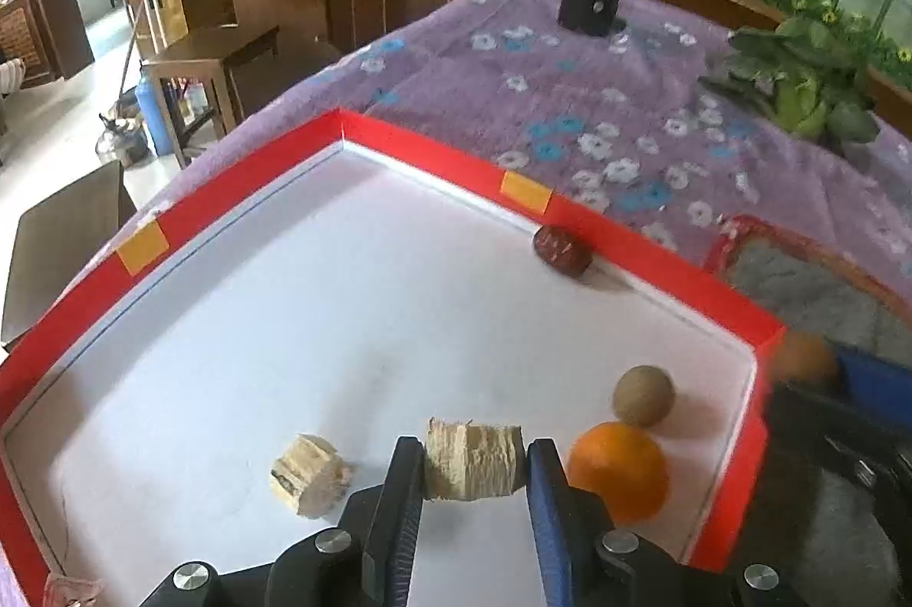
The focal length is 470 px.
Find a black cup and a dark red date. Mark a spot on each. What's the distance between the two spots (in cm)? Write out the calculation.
Black cup: pixel (590, 1), depth ≈ 37.4 cm
Dark red date: pixel (561, 249), depth ≈ 20.1 cm
Gap across the image ≈ 31.3 cm
Depth gap = 37.4 − 20.1 = 17.3 cm
Straight-line distance = √(gap across the image² + depth gap²) = √(31.3² + 17.3²) = 35.8 cm
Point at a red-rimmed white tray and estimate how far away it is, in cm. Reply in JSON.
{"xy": [640, 247], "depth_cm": 19.3}
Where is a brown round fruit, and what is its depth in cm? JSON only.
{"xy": [643, 395], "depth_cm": 15.6}
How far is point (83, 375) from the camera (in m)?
0.158
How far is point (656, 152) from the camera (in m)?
0.286
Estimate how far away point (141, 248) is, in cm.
17.9
